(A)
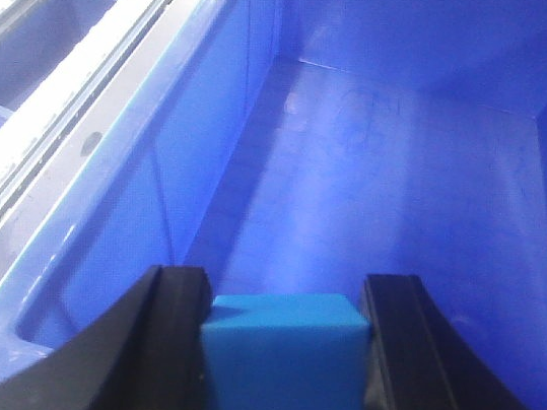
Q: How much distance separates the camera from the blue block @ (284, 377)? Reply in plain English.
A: Somewhere near 9.8cm.
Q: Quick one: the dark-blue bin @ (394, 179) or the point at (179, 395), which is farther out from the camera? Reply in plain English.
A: I think the dark-blue bin @ (394, 179).
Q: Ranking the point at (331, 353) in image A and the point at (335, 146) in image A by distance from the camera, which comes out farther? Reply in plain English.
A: The point at (335, 146) in image A, I'd say.
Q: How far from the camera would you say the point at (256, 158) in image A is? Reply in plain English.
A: Looks like 48.5cm.
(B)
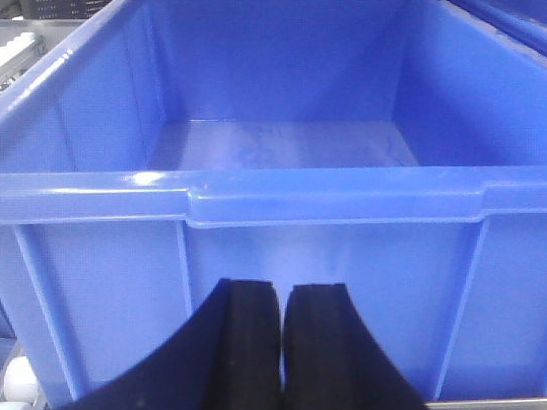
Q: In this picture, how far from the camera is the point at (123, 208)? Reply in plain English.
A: That's 20.9cm.
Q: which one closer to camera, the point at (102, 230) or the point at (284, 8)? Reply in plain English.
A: The point at (102, 230) is the nearer one.
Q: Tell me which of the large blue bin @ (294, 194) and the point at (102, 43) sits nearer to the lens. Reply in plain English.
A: That's the large blue bin @ (294, 194).
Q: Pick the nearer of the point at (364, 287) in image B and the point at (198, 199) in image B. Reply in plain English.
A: The point at (198, 199) in image B, I think.
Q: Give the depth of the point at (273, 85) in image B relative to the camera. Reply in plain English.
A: Around 65.4cm.
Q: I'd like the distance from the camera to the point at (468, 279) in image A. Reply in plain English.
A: Approximately 43.0cm.
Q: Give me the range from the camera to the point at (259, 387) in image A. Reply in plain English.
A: Its depth is about 9.9cm.
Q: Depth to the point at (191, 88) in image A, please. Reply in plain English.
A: About 32.2cm.
